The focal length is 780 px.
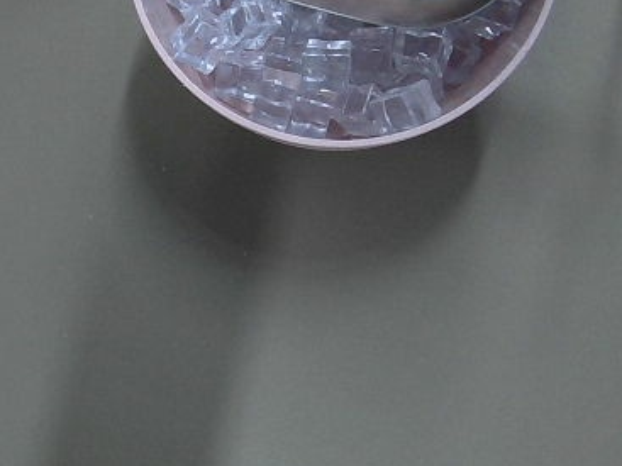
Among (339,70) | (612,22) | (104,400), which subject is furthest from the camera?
(612,22)

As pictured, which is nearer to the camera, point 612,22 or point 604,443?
point 604,443

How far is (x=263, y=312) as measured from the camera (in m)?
0.43

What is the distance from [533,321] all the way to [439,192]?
3.29 inches

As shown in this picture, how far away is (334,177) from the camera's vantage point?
437 millimetres

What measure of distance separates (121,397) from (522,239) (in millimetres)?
233

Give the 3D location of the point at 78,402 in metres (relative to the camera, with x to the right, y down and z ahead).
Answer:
(-0.125, 0.092, 0.416)

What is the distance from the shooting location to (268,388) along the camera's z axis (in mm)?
421

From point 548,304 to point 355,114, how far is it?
0.15 meters

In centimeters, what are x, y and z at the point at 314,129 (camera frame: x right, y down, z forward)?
(0.2, -5.1, 39.0)

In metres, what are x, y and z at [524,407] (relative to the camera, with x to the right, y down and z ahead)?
(0.111, 0.091, 0.425)

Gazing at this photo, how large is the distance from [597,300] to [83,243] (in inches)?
10.97

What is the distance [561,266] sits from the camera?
1.427 feet

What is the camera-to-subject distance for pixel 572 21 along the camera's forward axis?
1.487 feet

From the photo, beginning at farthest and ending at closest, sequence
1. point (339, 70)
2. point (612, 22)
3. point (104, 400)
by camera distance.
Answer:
point (612, 22)
point (104, 400)
point (339, 70)

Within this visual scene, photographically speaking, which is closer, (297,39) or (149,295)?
(297,39)

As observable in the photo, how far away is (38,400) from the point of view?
41.5 cm

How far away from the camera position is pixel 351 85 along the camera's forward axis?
388 mm

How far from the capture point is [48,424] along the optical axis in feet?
1.36

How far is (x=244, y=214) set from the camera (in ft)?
1.42

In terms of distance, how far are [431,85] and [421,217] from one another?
3.20 inches

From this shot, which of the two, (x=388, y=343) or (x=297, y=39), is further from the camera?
(x=388, y=343)

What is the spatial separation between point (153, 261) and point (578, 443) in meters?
0.24
